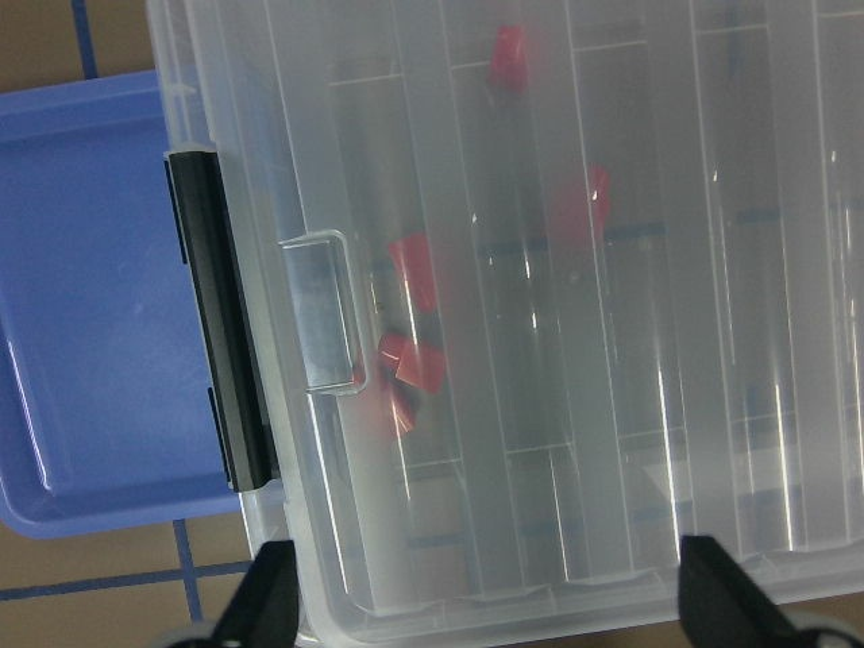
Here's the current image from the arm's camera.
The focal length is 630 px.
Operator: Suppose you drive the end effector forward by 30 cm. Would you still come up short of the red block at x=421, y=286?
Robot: No
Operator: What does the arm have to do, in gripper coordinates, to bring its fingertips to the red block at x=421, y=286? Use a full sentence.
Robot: Measured from the fingertips in the tool frame, the red block at x=421, y=286 lies 1.9 cm to the left, 6.2 cm up and 11.9 cm forward.
